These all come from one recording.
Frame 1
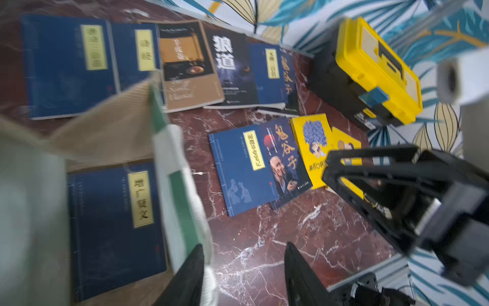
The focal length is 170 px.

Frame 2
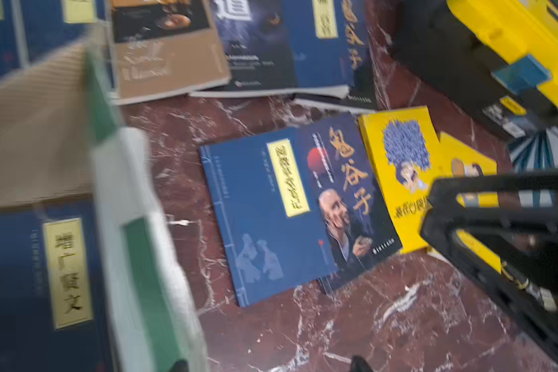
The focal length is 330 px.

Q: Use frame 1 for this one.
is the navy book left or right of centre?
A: Left
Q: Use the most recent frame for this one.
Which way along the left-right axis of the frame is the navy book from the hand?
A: Left
